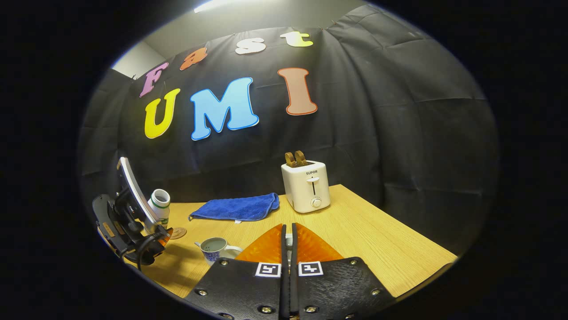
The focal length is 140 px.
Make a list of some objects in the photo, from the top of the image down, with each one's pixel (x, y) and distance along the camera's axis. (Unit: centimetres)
- blue letter M: [235, 98], 60.3 cm
- brown letter I: [301, 103], 63.9 cm
- white toaster: [306, 187], 41.0 cm
- blue cloth: [253, 208], 46.2 cm
- round wooden coaster: [179, 232], 32.5 cm
- blue and white cup: [212, 249], 20.1 cm

